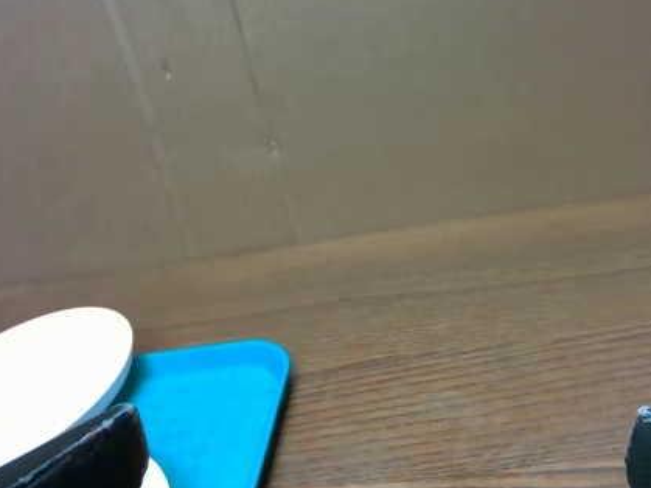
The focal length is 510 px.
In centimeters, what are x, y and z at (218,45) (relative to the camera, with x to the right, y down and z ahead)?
(-11.7, -22.1, 58.1)

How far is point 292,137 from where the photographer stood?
2.003 feet

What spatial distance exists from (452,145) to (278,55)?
222 mm

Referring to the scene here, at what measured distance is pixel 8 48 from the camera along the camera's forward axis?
62.1cm

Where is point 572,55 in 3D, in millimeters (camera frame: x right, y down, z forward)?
(269, -206, 520)

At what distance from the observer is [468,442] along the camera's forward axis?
1.018ft

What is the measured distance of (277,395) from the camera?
379 millimetres

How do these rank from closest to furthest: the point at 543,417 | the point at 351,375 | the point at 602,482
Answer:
the point at 602,482 → the point at 543,417 → the point at 351,375

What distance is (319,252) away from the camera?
2.045 ft

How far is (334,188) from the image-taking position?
2.065ft

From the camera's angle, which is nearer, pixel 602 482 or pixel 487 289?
pixel 602 482

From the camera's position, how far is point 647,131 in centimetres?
53.8

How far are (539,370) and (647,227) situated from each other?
0.255 m

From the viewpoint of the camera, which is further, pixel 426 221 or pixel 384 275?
pixel 426 221

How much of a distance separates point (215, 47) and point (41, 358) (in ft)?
1.196

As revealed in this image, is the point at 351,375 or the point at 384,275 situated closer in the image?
the point at 351,375

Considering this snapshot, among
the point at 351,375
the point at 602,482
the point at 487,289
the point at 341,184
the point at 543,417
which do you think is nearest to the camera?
the point at 602,482

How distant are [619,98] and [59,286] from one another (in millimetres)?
738

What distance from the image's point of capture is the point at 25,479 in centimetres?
7.0

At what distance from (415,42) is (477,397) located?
384 mm

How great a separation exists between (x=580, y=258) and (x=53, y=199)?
2.118 feet

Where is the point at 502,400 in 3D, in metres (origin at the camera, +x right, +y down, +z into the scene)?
(0.122, 0.108, 0.334)

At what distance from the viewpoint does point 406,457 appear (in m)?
0.312
